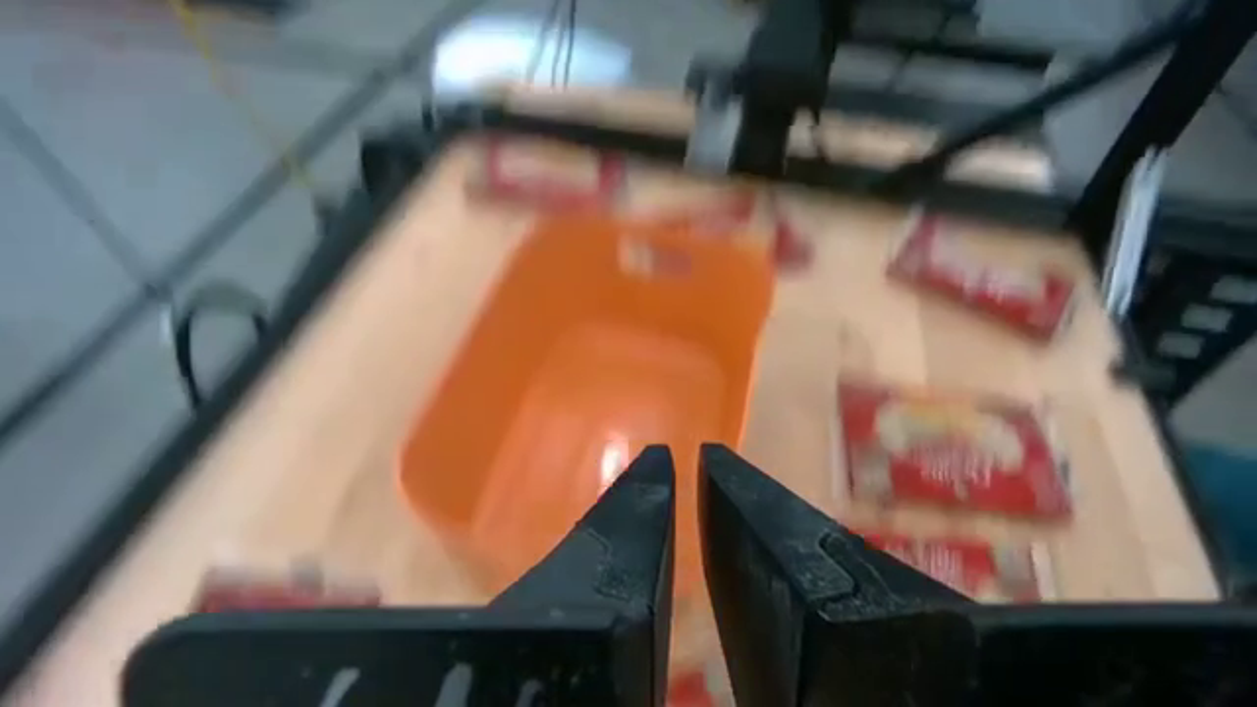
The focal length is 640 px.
If you measured the popcorn bag near x=949, y=450 with a tape, what would you get along its longest side in inches? No need to be exact.
7

The popcorn bag near x=949, y=450 is how far from the camera in inches? No need to be exact.
19

